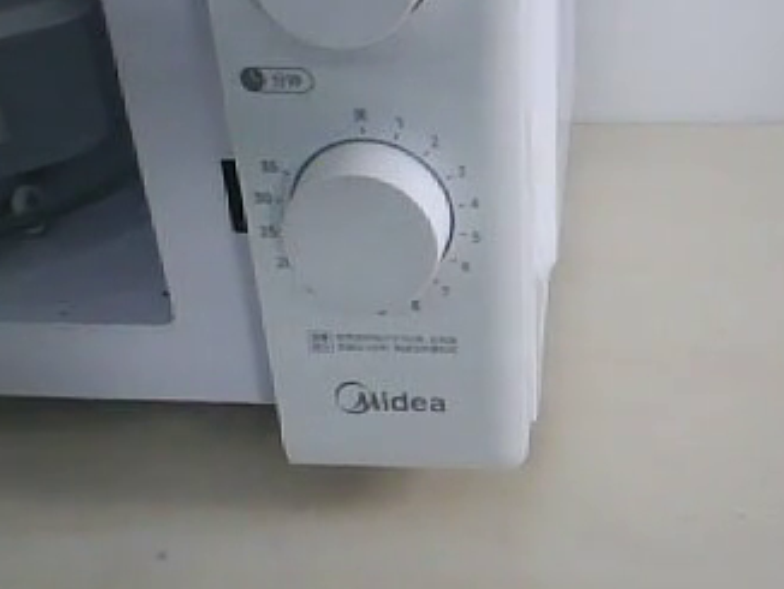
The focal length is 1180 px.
Is the knob panel more than 2.9 centimetres in width? -> Yes
